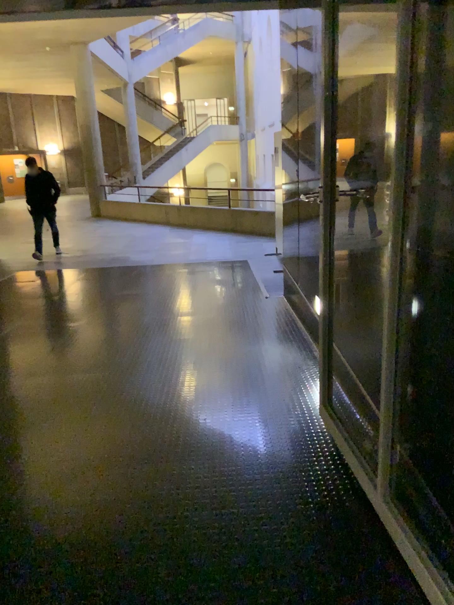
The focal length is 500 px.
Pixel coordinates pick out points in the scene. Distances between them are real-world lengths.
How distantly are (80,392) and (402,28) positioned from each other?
250cm

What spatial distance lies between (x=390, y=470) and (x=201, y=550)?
0.68 meters

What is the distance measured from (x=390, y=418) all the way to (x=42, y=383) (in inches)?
89.1

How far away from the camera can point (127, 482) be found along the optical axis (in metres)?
2.06

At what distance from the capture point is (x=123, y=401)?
286 cm

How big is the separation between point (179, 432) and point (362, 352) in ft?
3.55

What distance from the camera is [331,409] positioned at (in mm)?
2293

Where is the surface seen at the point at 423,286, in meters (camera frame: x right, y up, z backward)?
(0.54, 0.03, -1.37)

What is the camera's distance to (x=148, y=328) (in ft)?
13.4

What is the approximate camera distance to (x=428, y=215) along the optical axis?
1.28 m

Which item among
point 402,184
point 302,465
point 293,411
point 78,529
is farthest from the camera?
point 293,411

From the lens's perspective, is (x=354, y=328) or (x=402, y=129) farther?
(x=354, y=328)

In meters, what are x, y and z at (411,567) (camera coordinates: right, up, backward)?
(0.52, -0.77, -1.42)

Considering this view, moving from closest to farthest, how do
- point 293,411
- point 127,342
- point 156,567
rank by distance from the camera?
point 156,567 < point 293,411 < point 127,342

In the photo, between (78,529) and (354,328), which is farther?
(354,328)

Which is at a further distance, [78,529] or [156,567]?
[78,529]

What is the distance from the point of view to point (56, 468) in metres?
2.19

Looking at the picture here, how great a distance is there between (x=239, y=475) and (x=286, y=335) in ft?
6.17

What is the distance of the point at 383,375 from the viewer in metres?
1.58

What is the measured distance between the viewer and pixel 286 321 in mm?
4160

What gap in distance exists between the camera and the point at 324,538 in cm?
167

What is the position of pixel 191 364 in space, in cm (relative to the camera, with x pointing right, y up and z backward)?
(-23, -46, -339)

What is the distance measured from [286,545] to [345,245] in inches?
67.1
